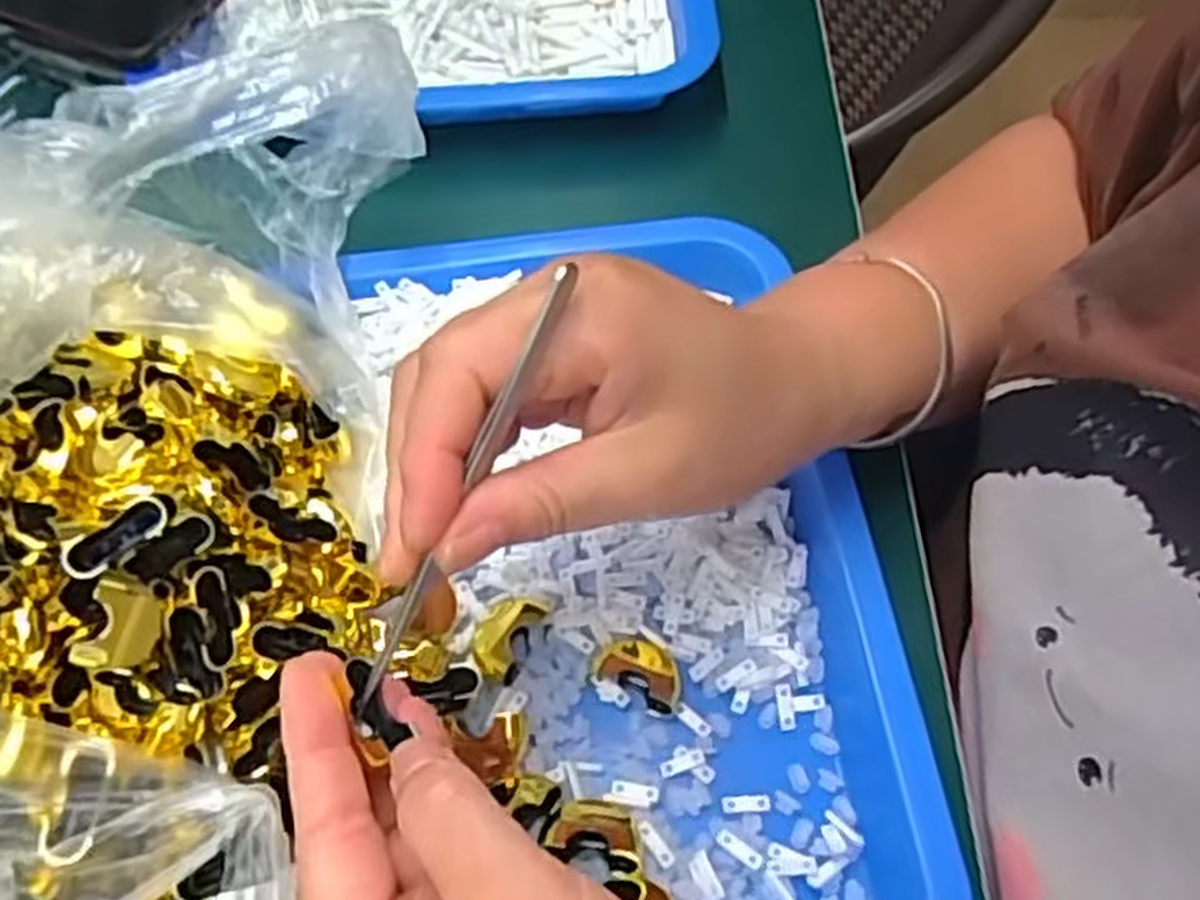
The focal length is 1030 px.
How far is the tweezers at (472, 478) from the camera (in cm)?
25.3
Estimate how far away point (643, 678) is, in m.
0.333
